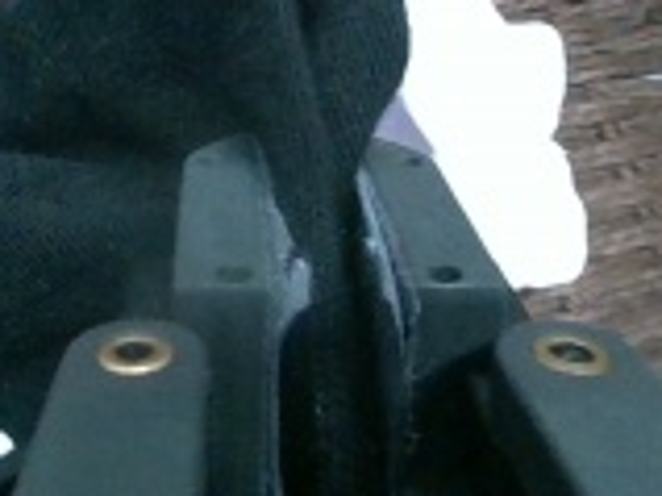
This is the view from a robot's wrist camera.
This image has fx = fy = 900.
<question>Which is at less depth: point column 460, row 131 or the black sock at column 185, row 52?</question>
<answer>The nearer one is the black sock at column 185, row 52.</answer>
<question>How far away from the viewer does point column 122, row 131 sit?</question>
<answer>About 13.1 cm.</answer>
<question>Looking at this photo, what's the depth of point column 493, row 431?</question>
<answer>Maybe 7.6 cm.</answer>
<question>Is it point column 306, row 327 or point column 609, row 306 that's farther from the camera?</question>
<answer>Point column 609, row 306, I'd say.</answer>
<question>Depth estimate for point column 160, row 356, please.</question>
<answer>Roughly 7.2 cm.</answer>
<question>Quick one: depth of point column 435, row 427?</question>
<answer>Maybe 8.3 cm.</answer>
